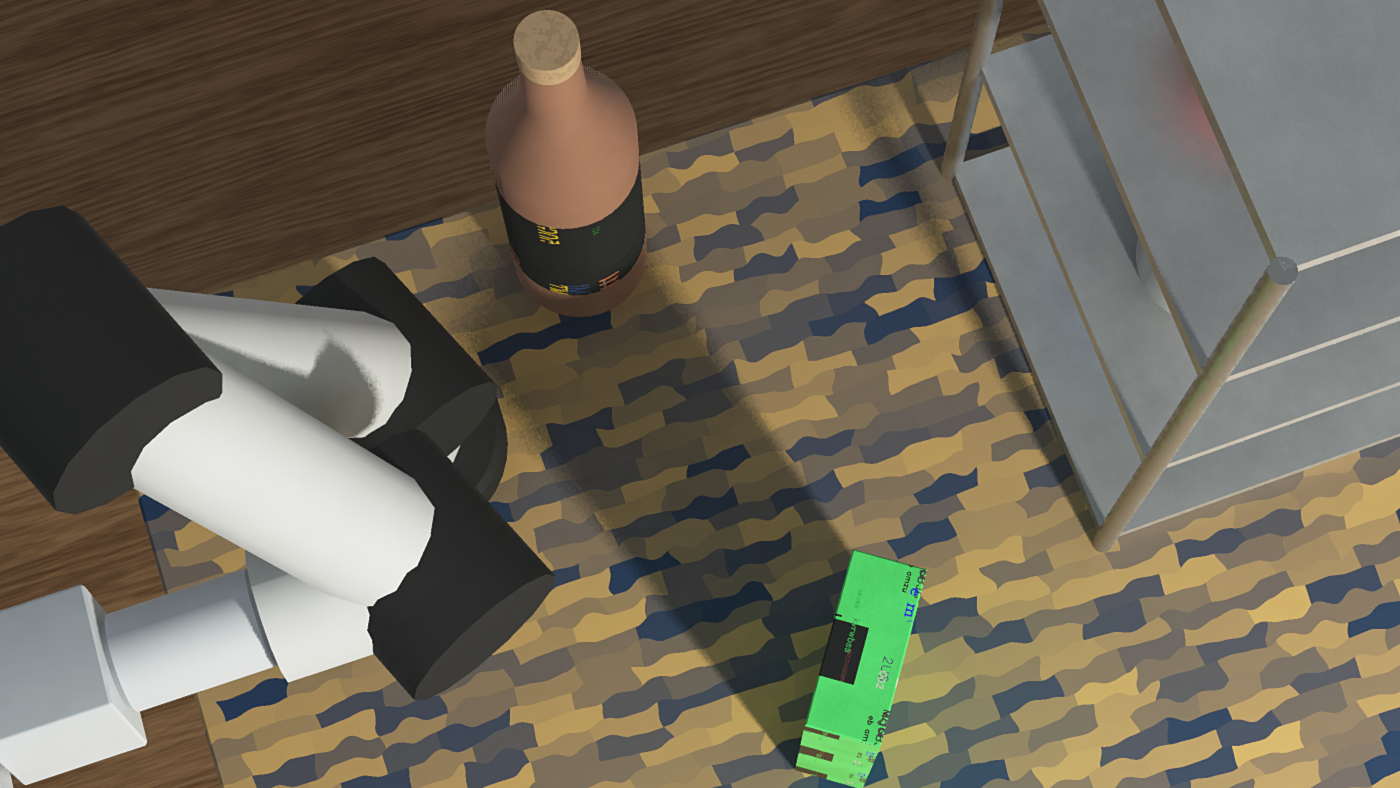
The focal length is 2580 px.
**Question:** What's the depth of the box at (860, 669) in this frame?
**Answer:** Around 1.23 meters

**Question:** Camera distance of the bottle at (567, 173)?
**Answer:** Around 1.26 meters

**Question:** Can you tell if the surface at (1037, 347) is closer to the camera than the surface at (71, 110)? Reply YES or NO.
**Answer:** YES

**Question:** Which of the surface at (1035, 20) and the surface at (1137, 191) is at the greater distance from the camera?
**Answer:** The surface at (1035, 20)

